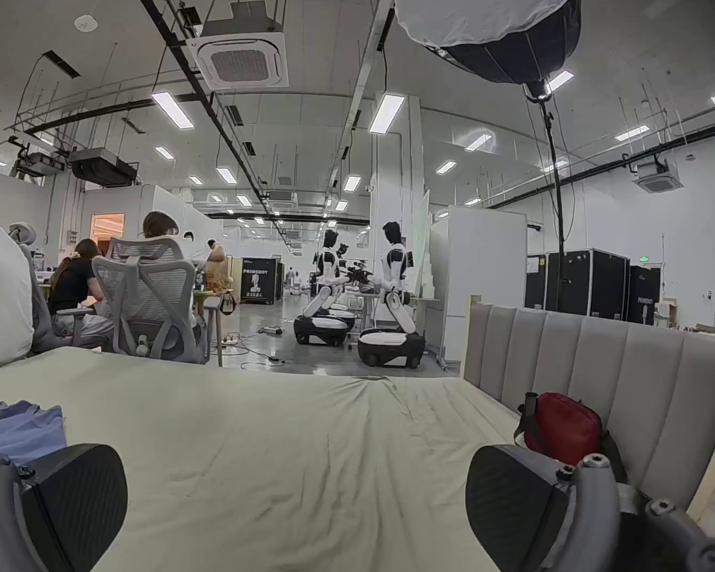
point (439, 328) range from camera: 3.39 metres
viewer distance to point (363, 346): 3.12 metres
point (49, 411) distance from viewpoint: 0.44 metres
point (226, 61) vs point (281, 480) nearer camera: Point (281, 480)
point-to-point distance point (281, 480)–point (363, 346): 2.63 metres
